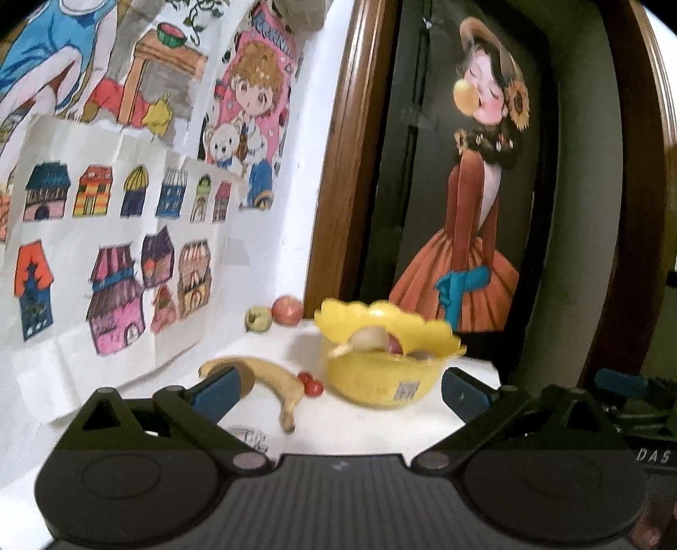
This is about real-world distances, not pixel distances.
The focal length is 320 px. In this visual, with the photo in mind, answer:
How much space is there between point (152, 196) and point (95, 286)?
0.374 ft

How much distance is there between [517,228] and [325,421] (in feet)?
3.540

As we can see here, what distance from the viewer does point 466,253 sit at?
3.308 feet

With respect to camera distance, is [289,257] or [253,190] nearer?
[253,190]

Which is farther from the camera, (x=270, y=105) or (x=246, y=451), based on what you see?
(x=270, y=105)

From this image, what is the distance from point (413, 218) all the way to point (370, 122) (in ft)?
1.082

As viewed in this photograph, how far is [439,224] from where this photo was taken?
0.944 m

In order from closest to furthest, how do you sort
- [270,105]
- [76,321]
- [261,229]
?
[76,321] < [270,105] < [261,229]

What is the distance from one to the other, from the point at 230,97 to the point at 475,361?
2.169 ft

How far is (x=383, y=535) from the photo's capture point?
0.039 m

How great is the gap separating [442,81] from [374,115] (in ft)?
1.190

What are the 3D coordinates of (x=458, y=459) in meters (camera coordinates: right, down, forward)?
(0.026, 0.036, 0.058)

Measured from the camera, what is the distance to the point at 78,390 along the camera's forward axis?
0.211m

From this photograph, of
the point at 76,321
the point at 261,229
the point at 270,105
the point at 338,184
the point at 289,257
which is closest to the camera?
the point at 76,321

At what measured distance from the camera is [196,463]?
5.4cm

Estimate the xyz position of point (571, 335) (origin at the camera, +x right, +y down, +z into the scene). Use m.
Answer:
(0.987, 0.178, 1.070)

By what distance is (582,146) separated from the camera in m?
1.056

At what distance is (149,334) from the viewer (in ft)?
1.035

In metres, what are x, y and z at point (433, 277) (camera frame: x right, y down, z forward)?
(0.300, -0.052, 0.991)

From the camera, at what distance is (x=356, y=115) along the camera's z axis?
0.607m

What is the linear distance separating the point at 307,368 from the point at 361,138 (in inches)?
19.04

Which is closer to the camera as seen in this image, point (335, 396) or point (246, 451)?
point (246, 451)

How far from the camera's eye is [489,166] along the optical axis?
950 mm
